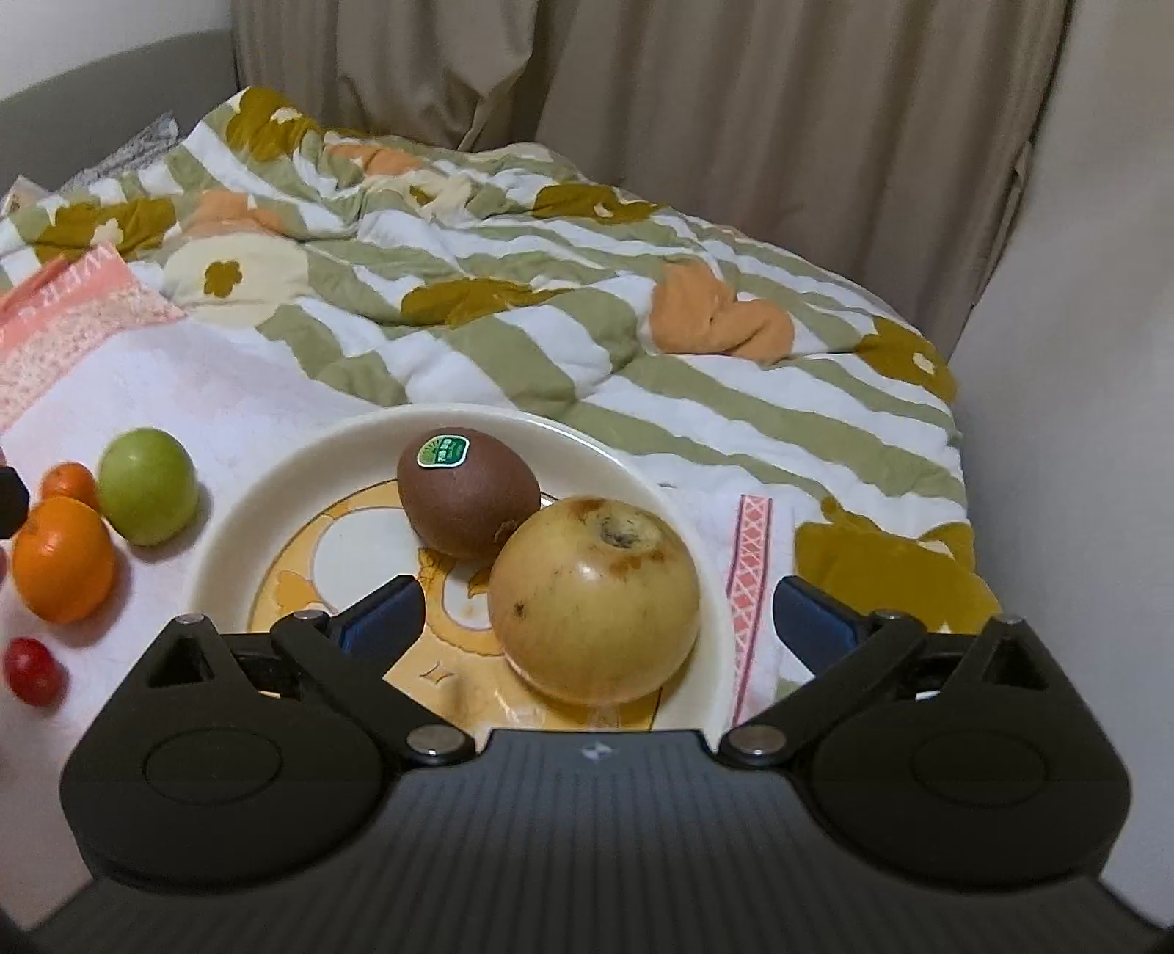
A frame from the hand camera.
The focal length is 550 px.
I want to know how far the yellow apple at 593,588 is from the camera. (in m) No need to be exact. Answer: Its depth is about 0.16 m.
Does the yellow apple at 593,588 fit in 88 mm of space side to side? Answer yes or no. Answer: yes
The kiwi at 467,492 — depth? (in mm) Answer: The kiwi at 467,492 sits about 198 mm away.
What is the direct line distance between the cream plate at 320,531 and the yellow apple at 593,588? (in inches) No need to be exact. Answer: Looks like 5 in.
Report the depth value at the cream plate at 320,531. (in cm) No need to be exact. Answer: 21 cm from the camera.
